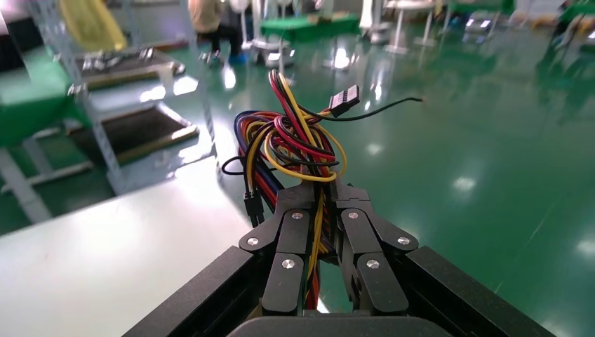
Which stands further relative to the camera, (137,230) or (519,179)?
(519,179)

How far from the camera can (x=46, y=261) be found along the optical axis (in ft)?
2.303

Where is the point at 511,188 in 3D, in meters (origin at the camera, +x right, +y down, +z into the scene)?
(1.382, 0.107, 1.985)

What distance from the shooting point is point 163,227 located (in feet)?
2.588

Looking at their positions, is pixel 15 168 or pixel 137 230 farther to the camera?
pixel 15 168

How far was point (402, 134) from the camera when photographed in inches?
105.08

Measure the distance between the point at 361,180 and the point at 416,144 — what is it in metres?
0.720

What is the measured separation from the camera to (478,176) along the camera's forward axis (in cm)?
210.6

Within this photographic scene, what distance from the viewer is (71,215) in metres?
0.834

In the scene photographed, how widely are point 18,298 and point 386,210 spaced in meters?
1.634

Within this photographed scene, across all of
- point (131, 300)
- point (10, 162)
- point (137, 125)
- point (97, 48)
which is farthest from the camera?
point (97, 48)

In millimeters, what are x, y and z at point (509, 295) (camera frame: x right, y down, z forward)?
(932, 547, 1346)

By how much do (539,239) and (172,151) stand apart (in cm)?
201.3

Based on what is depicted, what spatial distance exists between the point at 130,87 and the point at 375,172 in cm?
158.3

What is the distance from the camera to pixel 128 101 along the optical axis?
1.339 metres

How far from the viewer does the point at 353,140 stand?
259.2 cm

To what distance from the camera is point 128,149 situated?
154.4cm

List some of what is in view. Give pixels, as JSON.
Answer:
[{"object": "wires", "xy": [295, 140]}]
